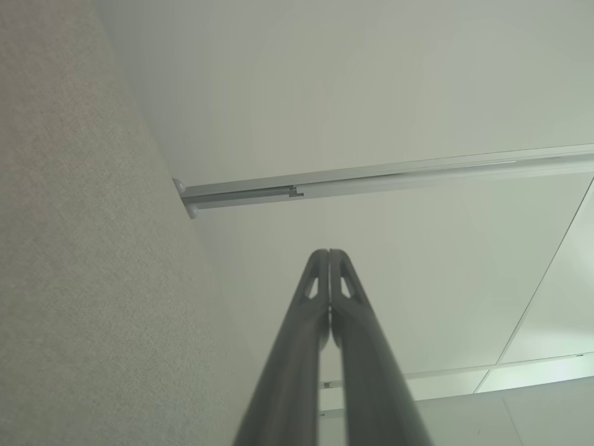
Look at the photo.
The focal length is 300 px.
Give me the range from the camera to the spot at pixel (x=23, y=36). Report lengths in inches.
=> Around 7.8 in.
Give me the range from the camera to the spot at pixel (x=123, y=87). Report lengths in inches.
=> Around 12.1 in.
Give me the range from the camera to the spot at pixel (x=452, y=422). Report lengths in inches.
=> Around 44.7 in.
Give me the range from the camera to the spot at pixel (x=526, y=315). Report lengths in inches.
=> Around 36.7 in.
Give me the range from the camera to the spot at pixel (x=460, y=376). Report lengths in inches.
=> Around 45.3 in.
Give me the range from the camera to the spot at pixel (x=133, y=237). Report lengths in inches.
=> Around 11.4 in.
